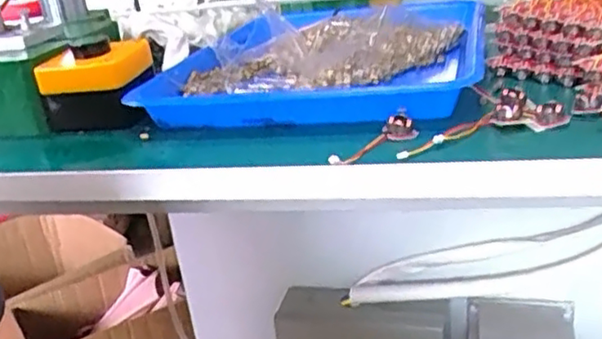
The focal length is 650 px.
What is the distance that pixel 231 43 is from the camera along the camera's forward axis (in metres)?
0.596

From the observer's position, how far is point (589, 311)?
72.7 cm

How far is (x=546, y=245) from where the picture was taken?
67.9 cm

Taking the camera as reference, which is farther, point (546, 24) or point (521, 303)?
point (521, 303)

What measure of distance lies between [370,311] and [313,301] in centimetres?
6.7

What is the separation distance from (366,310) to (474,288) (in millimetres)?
127

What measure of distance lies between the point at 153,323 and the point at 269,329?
0.338 m

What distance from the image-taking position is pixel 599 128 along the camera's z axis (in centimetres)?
37.3

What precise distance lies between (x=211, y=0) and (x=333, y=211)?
69.5cm

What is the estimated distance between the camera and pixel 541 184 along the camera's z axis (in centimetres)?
33.9

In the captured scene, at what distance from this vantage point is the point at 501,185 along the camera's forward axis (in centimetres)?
34.5

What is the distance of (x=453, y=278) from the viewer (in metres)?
0.752

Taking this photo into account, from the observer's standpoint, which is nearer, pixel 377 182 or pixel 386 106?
pixel 377 182

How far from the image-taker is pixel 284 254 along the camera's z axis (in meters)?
0.816

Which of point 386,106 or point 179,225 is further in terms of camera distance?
point 179,225

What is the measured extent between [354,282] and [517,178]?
1.544 feet

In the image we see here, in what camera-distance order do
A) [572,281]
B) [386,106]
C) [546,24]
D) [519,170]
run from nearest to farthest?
[519,170] → [386,106] → [546,24] → [572,281]

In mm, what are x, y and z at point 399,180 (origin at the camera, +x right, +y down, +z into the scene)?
(53, 6, 353)

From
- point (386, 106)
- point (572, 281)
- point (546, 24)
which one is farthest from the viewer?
point (572, 281)

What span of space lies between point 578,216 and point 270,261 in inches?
14.61

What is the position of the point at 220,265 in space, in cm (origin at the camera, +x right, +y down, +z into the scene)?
(-10.7, 12.7, 86.6)

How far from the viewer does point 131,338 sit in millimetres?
1116

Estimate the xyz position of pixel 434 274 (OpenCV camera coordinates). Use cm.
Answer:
(15.4, 12.2, 75.4)
